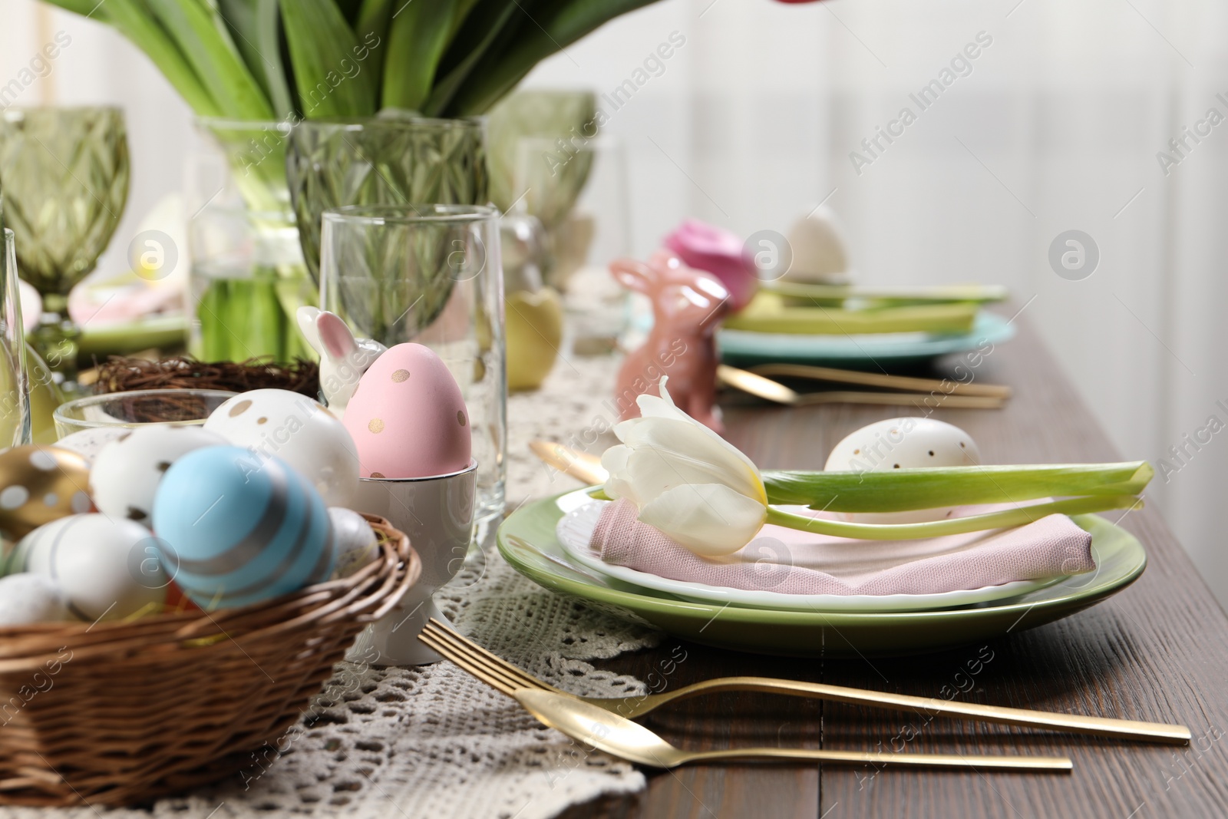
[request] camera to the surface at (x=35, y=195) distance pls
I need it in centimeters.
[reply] 84.1 cm.
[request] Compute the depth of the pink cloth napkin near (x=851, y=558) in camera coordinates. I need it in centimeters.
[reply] 60.7 cm.
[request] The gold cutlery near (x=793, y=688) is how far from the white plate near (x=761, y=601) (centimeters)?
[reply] 3.6 cm.
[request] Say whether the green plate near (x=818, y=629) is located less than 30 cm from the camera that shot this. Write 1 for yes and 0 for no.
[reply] 0
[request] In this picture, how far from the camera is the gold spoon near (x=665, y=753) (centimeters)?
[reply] 50.9 cm.
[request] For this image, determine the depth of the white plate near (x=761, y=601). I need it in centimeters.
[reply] 55.9 cm.
